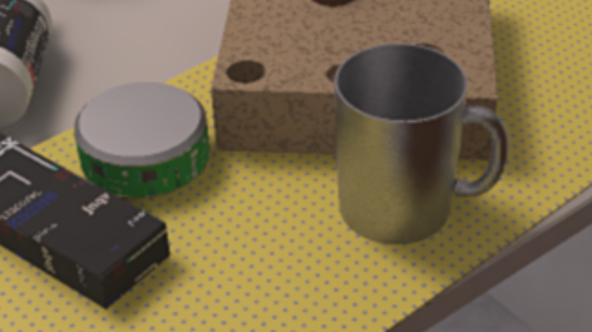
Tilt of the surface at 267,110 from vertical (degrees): 0
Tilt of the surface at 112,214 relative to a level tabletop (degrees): 0
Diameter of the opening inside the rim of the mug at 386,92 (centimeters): 7.3
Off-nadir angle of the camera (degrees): 50
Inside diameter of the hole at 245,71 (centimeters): 2.6
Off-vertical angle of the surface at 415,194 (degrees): 2
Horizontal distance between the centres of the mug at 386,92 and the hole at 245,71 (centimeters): 12.0
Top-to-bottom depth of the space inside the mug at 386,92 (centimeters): 9.2
